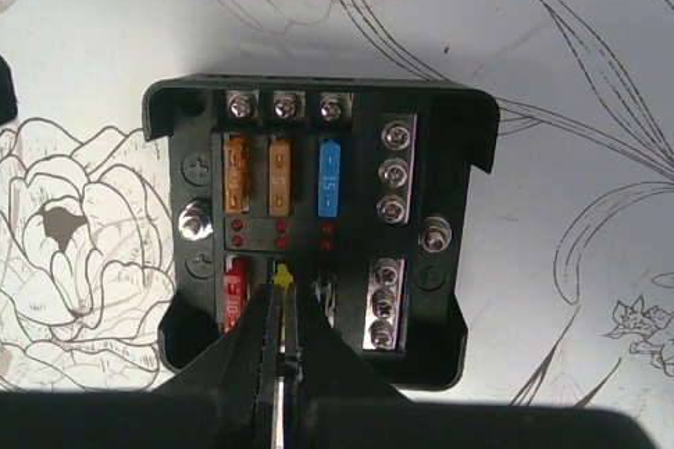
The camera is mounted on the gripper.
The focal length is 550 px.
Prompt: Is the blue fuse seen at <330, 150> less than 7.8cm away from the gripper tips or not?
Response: Yes

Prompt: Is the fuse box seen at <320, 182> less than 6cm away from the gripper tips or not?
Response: Yes

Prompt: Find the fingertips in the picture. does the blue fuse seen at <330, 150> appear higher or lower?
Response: Higher

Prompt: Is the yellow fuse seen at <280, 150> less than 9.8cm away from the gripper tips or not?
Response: Yes

